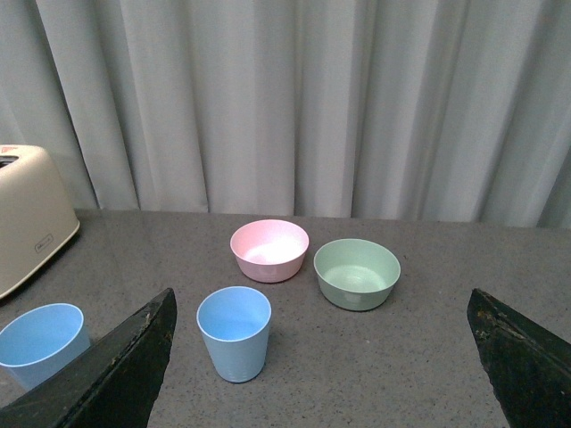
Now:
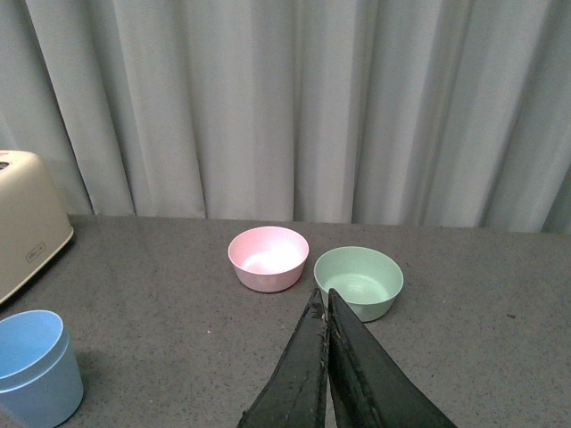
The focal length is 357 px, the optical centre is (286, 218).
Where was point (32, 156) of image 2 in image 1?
[40, 151]
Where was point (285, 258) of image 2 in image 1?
[286, 250]
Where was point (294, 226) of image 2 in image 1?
[295, 219]
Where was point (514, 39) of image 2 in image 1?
[509, 37]
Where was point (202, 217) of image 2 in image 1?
[204, 211]
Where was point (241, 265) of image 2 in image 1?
[243, 256]
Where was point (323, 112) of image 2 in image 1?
[323, 109]
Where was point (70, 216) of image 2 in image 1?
[76, 210]
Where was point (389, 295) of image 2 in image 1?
[386, 285]
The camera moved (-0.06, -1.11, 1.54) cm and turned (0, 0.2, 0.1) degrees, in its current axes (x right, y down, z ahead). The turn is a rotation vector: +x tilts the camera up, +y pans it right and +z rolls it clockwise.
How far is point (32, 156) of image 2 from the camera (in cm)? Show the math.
Match in image 1: (40, 151)
Lens distortion: small
Corrected for the turn = (40, 151) rotated by (0, -0.2, -0.1) degrees = (38, 151)
Shift in x = 38 - 32 = 6 px, too small to triangulate
Depth by eye ≈ 53.4 cm
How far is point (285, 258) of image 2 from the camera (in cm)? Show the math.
Match in image 1: (286, 250)
Lens distortion: small
Corrected for the turn = (286, 250) rotated by (0, -0.2, -0.1) degrees = (285, 250)
Shift in y = 250 - 258 = -8 px, too small to triangulate
Depth by eye ≈ 57.0 cm
